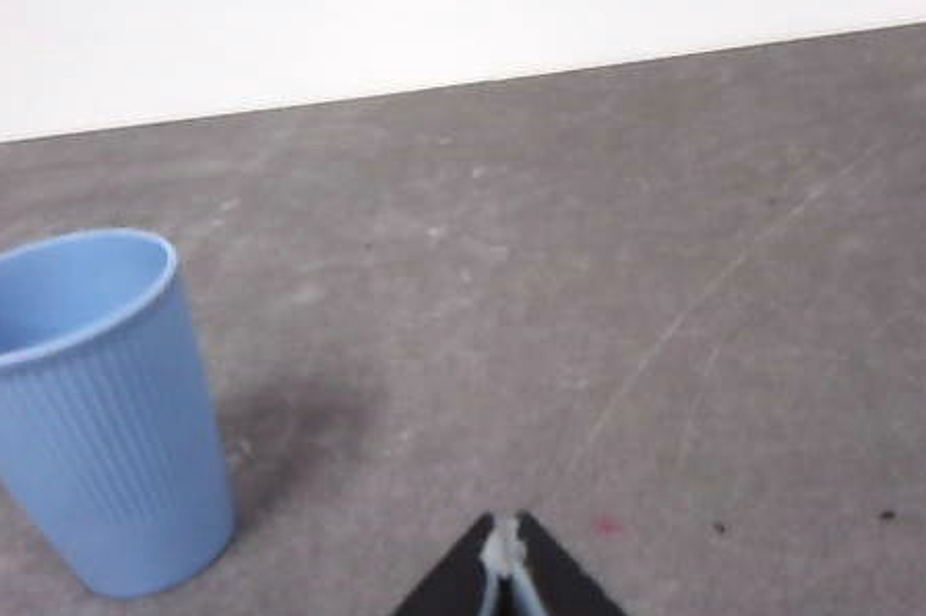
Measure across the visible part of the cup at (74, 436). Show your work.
Physical size ≈ 12.2 cm
Edges: (25, 245), (116, 597)
Apparent size = √((116 − 25)² + (597 − 245)²) = 364 px
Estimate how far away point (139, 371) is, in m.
0.276
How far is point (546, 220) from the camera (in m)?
0.515
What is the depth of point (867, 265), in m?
0.420
